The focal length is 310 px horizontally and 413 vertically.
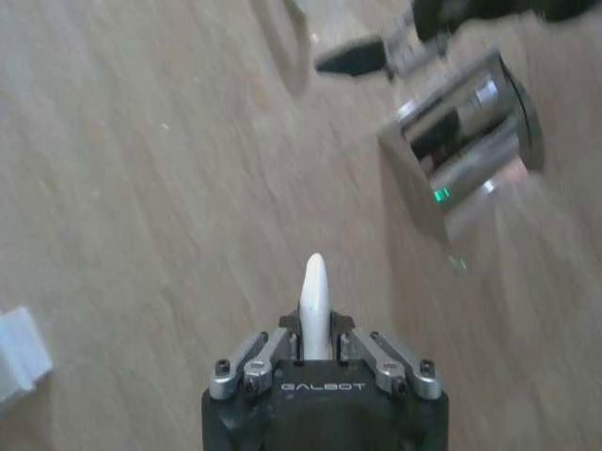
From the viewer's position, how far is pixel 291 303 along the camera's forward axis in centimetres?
43.0

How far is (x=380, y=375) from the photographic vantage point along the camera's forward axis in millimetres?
131

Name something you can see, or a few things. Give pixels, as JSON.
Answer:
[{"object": "toilet brush", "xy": [314, 306]}]
